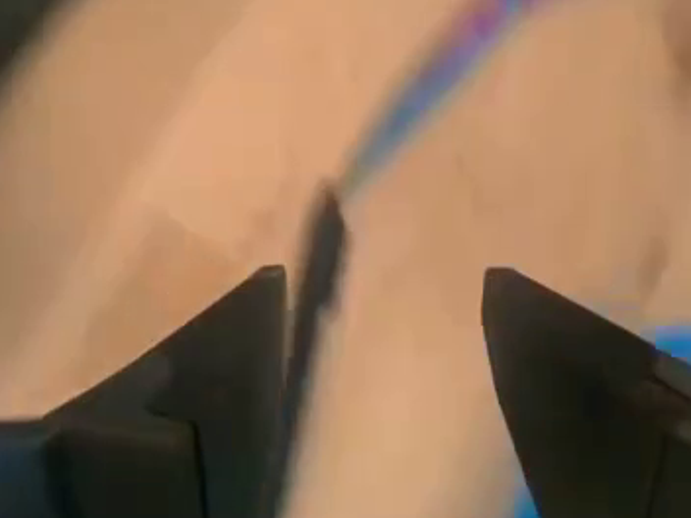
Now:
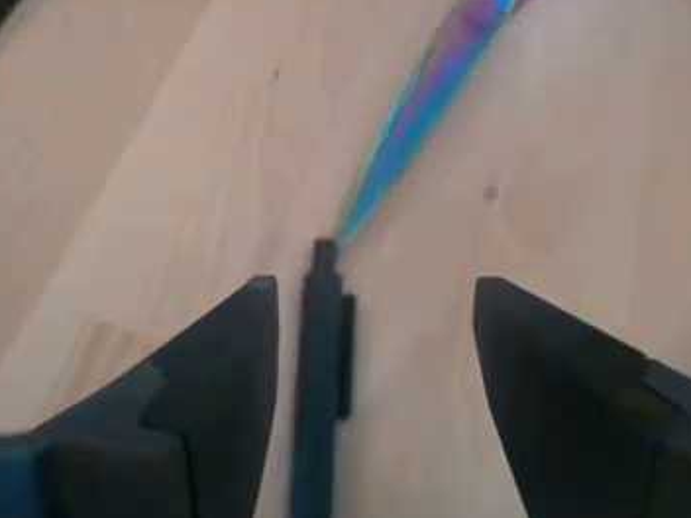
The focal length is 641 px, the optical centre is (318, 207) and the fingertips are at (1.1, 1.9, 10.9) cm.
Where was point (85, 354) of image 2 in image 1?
[146, 257]
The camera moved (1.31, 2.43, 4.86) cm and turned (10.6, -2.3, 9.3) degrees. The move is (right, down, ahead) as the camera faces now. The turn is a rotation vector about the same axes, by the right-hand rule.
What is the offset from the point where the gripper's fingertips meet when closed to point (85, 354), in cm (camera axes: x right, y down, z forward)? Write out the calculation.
In image 1: (146, 257)
Lens distortion: small
Corrected for the turn = (146, 257) rotated by (-10.6, 2.3, -9.3) degrees = (188, 404)
Disparity in x = 188 − 85 = 103 px
Pixels from centre = 188 − 318 = -130 px
Depth = (focal length × move right − pixels from centre × move ahead) / disparity = (641 × 1.31 − (-130) × 4.86) / 103 = (839.71 − (-631.8)) / 103 = 1471.51 / 103 = 14.3 cm
Right of the camera = (x − centre x) × depth / focal length = (85 − 318) × 14.3 / 641 = -5.2 cm
Down from the camera = (y − centre y) × depth / focal length = (354 − 207) × 14.3 / 641 = 3.3 cm
Offset = (right, down, depth) − fingertips = (-5.2, 3.3, 14.3) − (1.1, 1.9, 10.9) = (-6.3, 1.4, 3.4) cm
Between the fingers? no
